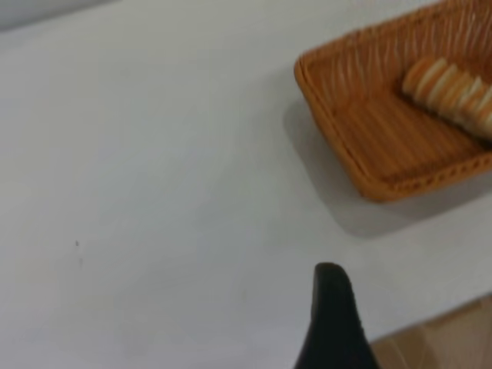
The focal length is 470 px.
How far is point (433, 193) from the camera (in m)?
0.525
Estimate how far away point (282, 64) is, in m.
0.631
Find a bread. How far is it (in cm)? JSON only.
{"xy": [444, 88], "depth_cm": 51.9}
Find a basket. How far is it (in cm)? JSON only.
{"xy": [398, 151], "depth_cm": 53.2}
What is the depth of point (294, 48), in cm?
64.5
